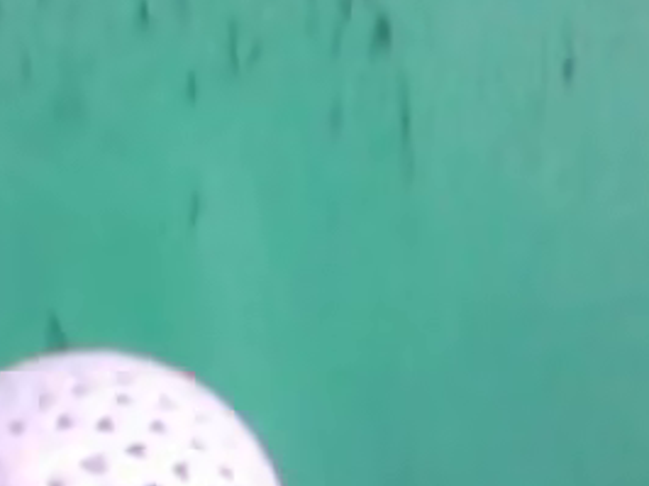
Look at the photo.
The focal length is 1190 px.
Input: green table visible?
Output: Yep
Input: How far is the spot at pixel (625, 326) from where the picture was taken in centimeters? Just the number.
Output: 14.2
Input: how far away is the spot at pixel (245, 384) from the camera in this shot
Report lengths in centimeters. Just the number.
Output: 13.7
